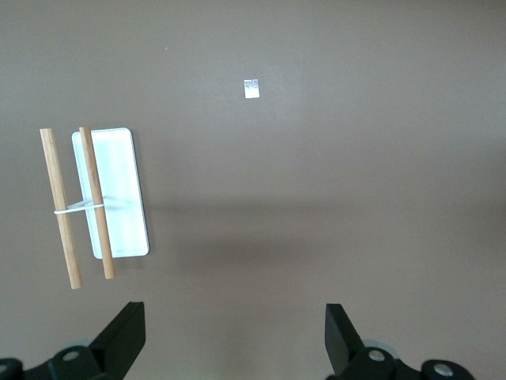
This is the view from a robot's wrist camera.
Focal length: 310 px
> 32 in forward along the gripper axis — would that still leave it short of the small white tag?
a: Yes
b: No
b
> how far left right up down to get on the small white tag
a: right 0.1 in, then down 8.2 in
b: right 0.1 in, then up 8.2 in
b
